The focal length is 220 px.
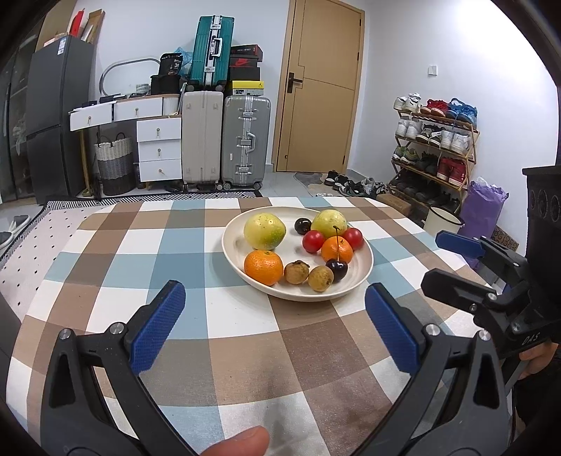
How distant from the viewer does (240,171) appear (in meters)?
1.595

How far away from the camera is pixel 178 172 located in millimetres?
1488

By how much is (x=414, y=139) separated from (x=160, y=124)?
1.811 m

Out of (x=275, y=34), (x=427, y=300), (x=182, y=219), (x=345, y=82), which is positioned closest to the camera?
(x=427, y=300)

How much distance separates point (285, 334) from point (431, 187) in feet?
5.481

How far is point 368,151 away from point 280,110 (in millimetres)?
1039

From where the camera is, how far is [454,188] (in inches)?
39.74

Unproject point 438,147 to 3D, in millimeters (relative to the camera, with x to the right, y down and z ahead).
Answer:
(1097, -479, 1075)

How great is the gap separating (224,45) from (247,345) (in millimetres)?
1730

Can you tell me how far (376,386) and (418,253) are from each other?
10.57 inches

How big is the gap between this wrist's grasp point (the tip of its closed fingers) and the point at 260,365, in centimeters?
8.7

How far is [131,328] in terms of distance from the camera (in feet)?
0.211

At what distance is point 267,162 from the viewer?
7.110 feet

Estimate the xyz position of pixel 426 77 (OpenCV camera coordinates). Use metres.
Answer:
(1.293, -1.204, 1.176)

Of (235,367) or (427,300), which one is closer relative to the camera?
(235,367)

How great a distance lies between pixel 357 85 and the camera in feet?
6.427

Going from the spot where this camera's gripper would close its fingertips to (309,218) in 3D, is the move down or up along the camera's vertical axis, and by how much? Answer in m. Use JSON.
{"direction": "up", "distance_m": 0.037}

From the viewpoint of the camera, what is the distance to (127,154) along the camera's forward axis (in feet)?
4.368

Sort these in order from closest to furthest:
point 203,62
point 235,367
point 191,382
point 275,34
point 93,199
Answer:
point 191,382, point 235,367, point 203,62, point 93,199, point 275,34

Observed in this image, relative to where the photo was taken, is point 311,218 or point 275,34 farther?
point 275,34

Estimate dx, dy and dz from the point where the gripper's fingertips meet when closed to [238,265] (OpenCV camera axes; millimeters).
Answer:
(-41, 19, 117)

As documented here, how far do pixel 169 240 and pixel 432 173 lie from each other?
158.7cm

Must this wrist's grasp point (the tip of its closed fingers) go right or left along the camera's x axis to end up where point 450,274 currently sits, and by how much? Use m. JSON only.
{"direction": "right", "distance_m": 0.106}

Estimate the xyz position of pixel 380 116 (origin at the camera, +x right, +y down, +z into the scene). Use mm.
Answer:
(1097, -1055, 1848)

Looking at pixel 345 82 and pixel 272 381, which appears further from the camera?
pixel 345 82

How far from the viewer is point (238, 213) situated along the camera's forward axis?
0.383 m

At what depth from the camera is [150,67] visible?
4.244 ft
